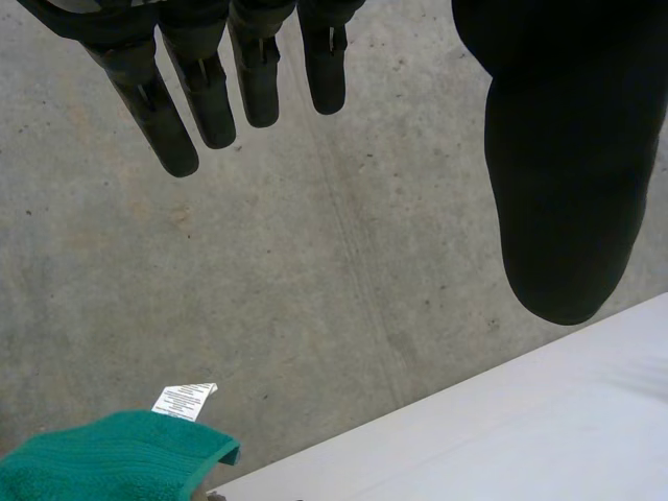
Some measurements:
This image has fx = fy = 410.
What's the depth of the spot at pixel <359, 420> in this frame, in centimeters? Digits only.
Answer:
67
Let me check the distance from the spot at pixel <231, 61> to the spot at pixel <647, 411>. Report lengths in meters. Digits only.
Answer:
0.74
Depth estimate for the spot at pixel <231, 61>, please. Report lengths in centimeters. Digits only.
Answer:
65
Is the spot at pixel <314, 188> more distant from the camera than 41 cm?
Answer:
Yep.
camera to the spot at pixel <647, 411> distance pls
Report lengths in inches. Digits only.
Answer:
18
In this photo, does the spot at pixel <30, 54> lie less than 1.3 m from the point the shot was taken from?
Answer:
Yep.
